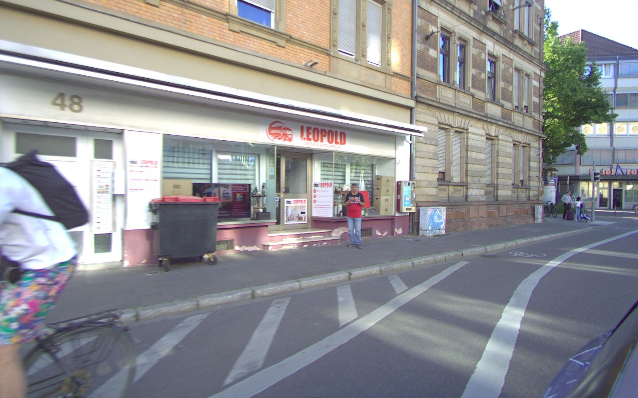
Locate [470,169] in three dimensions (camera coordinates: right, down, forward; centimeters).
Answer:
(691, -108, 1467)

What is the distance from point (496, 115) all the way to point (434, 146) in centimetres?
490

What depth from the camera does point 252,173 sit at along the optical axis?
906 cm

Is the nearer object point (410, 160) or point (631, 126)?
point (410, 160)

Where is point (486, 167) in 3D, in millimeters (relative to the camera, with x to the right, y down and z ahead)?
(7959, -1209, 15261)

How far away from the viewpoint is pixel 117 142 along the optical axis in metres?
6.75

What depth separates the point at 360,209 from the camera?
901cm

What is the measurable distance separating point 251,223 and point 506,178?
13.4 meters

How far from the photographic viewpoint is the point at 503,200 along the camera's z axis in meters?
15.4

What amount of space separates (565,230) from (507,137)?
4739 mm

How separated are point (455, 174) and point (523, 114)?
6490mm

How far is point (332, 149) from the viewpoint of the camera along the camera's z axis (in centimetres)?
955

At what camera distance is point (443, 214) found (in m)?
11.8

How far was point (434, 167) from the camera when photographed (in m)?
12.3

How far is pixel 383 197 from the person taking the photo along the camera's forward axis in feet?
35.3

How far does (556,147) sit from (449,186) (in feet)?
87.8

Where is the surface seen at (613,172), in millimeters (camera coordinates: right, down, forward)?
(32675, -2404, 36077)

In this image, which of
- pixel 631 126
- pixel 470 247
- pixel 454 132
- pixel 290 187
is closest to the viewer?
pixel 470 247

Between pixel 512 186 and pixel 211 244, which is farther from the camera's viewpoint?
pixel 512 186

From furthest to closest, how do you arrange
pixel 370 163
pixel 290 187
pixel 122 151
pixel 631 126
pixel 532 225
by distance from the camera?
1. pixel 631 126
2. pixel 532 225
3. pixel 370 163
4. pixel 290 187
5. pixel 122 151

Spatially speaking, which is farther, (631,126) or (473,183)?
(631,126)

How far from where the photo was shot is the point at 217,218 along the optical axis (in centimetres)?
667

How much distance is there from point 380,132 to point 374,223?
9.29 ft
